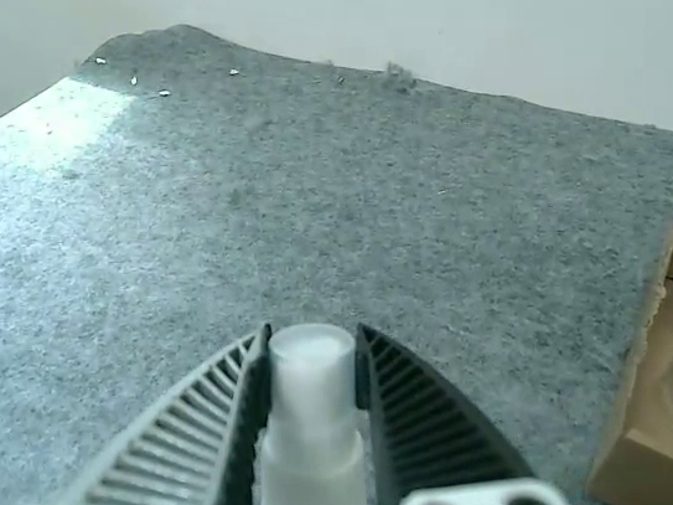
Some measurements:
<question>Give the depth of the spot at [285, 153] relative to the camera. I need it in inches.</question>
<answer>About 18.1 in from the camera.</answer>
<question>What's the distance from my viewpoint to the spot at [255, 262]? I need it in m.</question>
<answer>Maybe 0.377 m.</answer>
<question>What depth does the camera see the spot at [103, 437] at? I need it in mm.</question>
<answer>Somewhere near 286 mm.</answer>
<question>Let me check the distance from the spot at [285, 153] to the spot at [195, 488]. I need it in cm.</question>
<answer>~39.2 cm</answer>
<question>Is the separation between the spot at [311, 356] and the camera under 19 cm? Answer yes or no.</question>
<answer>yes</answer>
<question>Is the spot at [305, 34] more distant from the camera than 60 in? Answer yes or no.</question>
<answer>no</answer>
